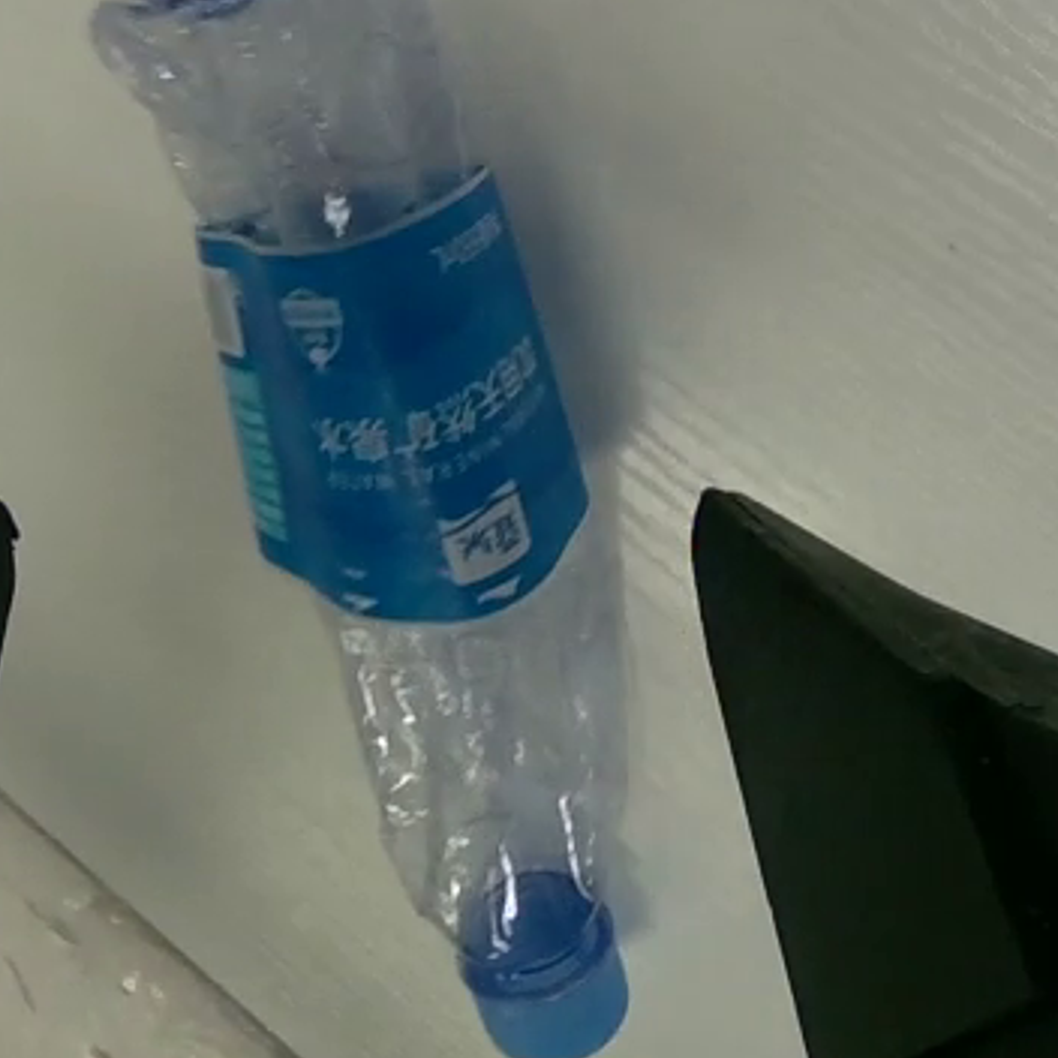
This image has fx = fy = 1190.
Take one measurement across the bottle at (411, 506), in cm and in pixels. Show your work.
True size ≈ 5.9 cm
Edge pixels: (268, 554), (576, 451)
Size in the image = √((576 - 268)² + (554 - 451)²) = 325 px
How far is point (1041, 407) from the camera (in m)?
0.197
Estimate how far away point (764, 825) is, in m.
0.123
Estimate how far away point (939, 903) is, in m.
0.083
